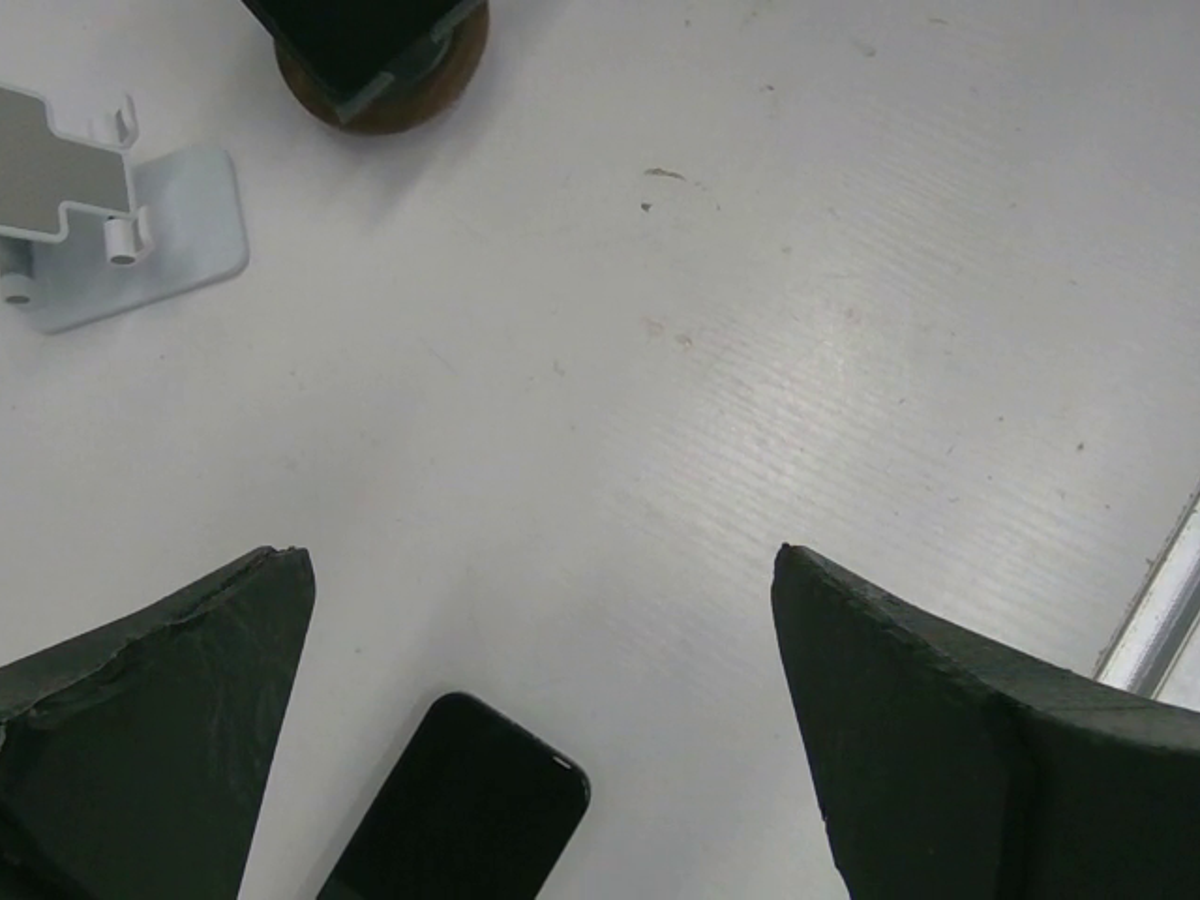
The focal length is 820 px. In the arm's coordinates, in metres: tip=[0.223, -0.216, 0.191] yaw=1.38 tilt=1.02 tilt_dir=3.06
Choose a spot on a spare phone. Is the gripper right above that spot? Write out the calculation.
Spare phone: at (462, 810)
Where the gripper would land: (621, 563)
Gap right in the picture: about -0.061 m
Gap up in the picture: about -0.094 m
Picture right, in the arm's axes = (cos(yaw), sin(yaw)) = (cos(1.38), sin(1.38)) = (0.190, 0.982)
Picture up, in the arm's axes = (-sin(yaw), cos(yaw)) = (-0.982, 0.190)
Move = gap right * picture right + gap up * picture up = -0.061 * (0.190, 0.982) + (-0.094) * (-0.982, 0.190) = (0.081, -0.078) m
Target = tip + move = (0.223, -0.216) + (0.081, -0.078) = (0.304, -0.294) m
Length of the move = sqrt(0.081^2 + (-0.078)^2) = 0.112 m
Lined up (within 0.02 m)? 0.112 >= 0.02, so no
